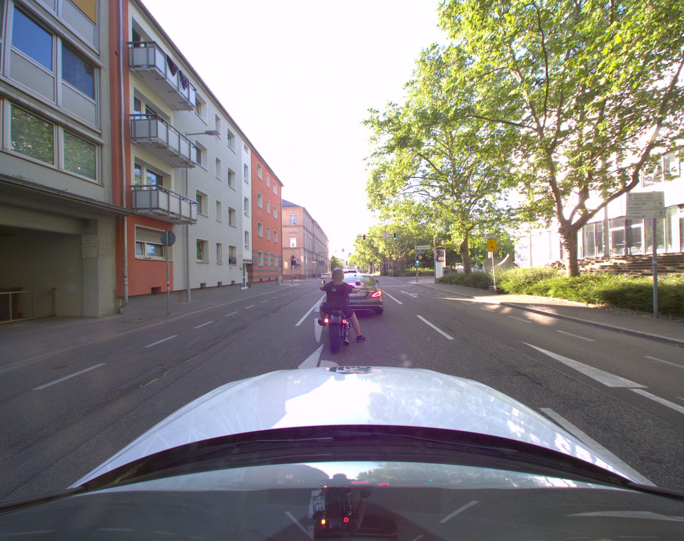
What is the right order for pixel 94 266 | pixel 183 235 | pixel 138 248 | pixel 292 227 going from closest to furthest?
pixel 94 266 < pixel 138 248 < pixel 183 235 < pixel 292 227

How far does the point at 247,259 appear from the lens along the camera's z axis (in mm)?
21395

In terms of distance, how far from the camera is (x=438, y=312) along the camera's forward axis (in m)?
9.08

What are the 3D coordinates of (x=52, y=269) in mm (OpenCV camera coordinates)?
(-10439, 15, 9091)

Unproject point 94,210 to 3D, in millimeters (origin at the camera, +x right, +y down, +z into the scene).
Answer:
(-8125, -1867, 8252)

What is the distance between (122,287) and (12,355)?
190 inches

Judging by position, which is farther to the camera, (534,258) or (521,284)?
(534,258)

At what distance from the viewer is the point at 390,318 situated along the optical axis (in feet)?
26.0

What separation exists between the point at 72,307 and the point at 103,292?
1.27 m

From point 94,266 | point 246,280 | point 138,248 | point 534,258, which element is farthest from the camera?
point 534,258

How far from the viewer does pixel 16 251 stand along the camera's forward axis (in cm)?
911

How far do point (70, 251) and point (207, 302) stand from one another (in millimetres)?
5494

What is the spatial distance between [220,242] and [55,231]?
8844 mm

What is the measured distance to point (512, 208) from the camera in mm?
17520

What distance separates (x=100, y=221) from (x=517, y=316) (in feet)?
47.4

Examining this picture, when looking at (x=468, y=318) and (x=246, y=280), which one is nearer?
(x=468, y=318)

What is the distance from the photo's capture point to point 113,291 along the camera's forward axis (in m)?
9.36

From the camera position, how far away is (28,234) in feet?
29.8

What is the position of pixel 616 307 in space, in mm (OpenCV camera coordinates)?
(8977, 1262, 8512)

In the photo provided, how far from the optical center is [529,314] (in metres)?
8.65

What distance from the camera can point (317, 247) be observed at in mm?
67615

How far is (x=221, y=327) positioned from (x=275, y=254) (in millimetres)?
22241
